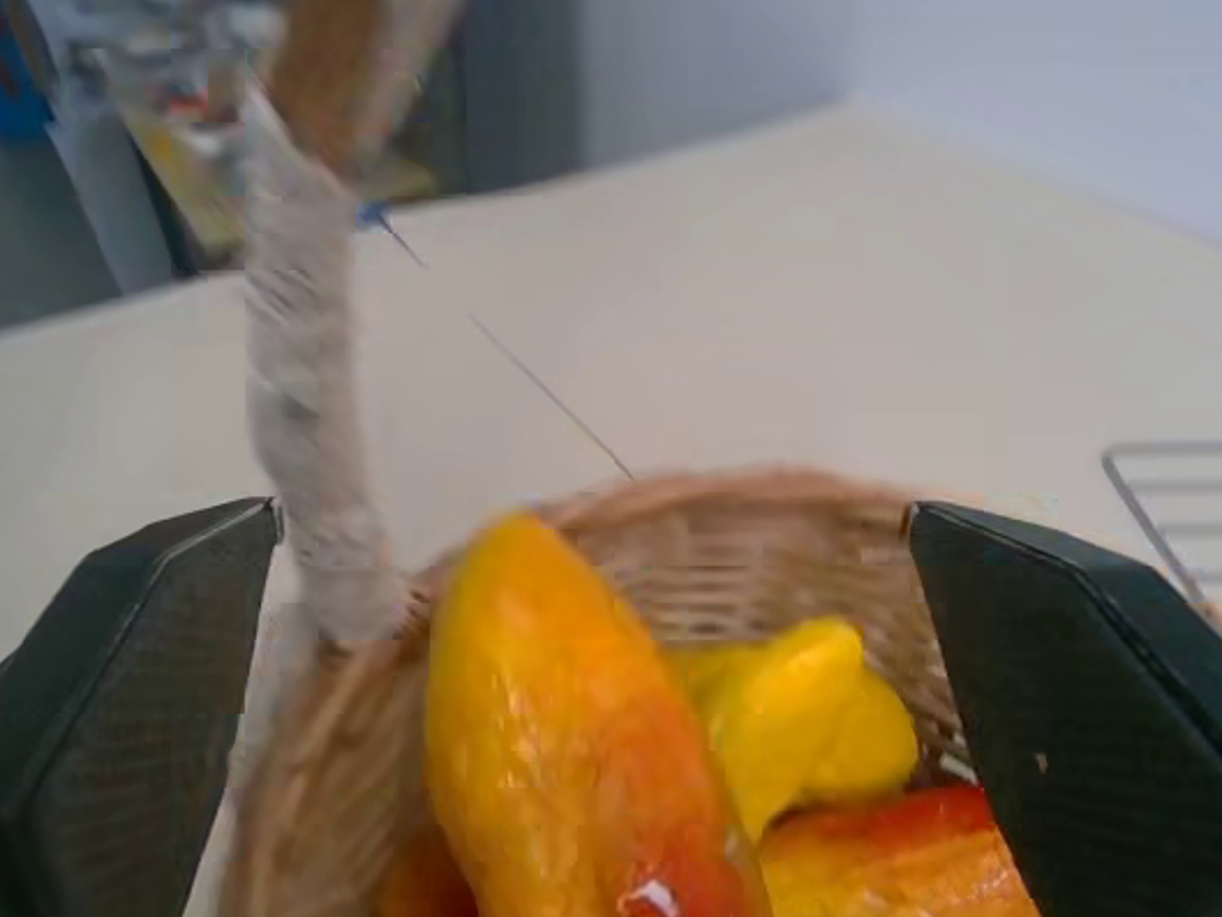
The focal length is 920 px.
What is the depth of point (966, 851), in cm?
18.4
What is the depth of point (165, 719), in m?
0.072
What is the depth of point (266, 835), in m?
0.157
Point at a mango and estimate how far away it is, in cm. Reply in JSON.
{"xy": [576, 791], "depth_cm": 14.1}
